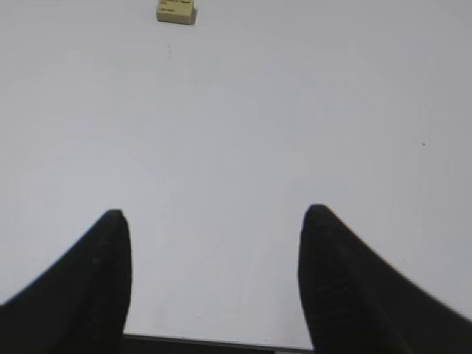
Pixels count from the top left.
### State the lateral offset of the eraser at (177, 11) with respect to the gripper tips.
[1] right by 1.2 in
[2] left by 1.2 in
2

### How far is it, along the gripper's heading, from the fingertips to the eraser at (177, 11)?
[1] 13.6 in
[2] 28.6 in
1

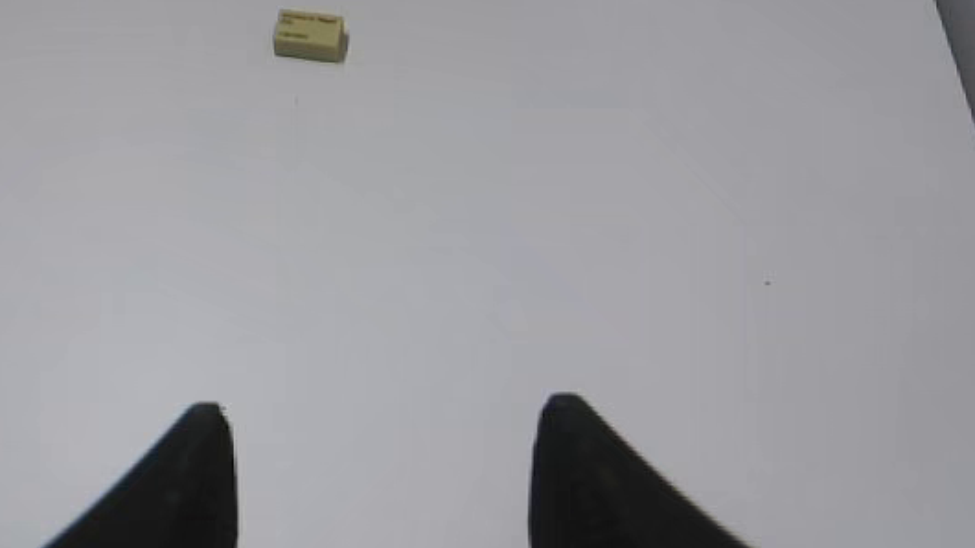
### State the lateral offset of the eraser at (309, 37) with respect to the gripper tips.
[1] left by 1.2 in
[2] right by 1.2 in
1

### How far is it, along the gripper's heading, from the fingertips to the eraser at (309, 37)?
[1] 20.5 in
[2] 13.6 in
2

